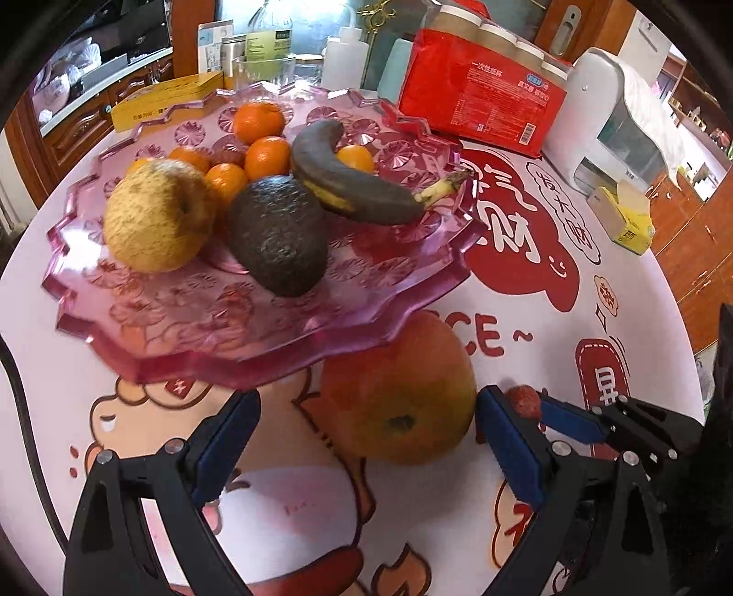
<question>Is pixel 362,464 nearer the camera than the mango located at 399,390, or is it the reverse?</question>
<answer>the mango located at 399,390</answer>
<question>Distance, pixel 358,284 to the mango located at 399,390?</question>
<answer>approx. 56mm</answer>
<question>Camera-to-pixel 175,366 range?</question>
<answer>approx. 72mm</answer>
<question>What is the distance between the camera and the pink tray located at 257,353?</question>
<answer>approx. 79mm</answer>
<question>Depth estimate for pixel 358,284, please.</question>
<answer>approx. 131mm</answer>
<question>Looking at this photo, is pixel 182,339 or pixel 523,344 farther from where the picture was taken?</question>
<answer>pixel 523,344</answer>
